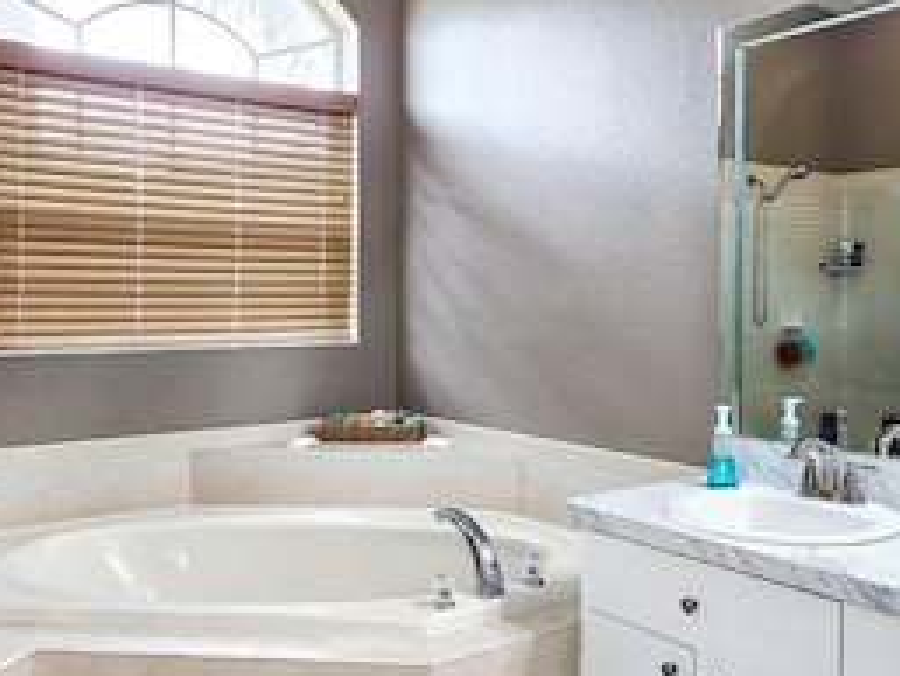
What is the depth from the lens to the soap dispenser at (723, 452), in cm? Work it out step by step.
Opposite edges: (723, 403), (723, 490)
Actual size parallel to the image plane ≈ 20.8 cm
Size in the image = 490 − 403 = 87 px
Focal length ≈ 940 px
Depth = focal length × actual size / size in the image = 940 × 20.8 / 87 = 224.7 cm
